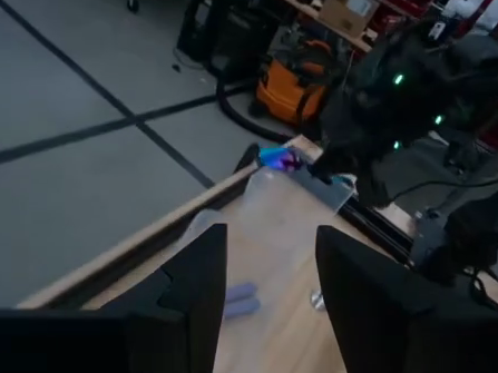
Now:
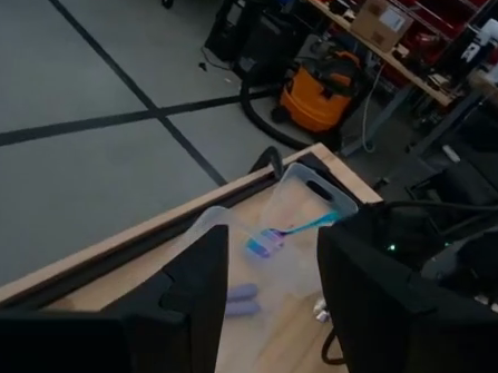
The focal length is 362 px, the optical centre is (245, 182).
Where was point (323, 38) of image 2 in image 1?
[293, 29]
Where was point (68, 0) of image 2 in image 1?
[31, 14]
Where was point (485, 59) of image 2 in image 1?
[451, 35]
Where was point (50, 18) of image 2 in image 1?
[14, 34]
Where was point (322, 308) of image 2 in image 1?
[320, 298]
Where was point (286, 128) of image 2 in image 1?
[266, 122]
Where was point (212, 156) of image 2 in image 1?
[195, 158]
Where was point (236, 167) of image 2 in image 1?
[221, 167]
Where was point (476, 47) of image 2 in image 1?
[442, 24]
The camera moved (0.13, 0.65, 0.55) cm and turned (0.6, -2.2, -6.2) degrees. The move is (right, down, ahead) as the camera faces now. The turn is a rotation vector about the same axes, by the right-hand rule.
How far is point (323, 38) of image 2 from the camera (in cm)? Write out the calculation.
In image 1: (293, 29)
Lens distortion: small
Without the rotation = (293, 29) rotated by (-0.6, 2.2, 6.2) degrees = (323, 39)
Parallax in y = 39 - 38 = 1 px, too small to triangulate
Depth by eye: about 299.0 cm
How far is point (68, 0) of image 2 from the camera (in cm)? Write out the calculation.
In image 1: (31, 14)
Lens distortion: small
Without the rotation = (31, 14) rotated by (-0.6, 2.2, 6.2) degrees = (69, 1)
Parallax in x = 69 - 68 = 1 px, too small to triangulate
Depth by eye: about 255.9 cm
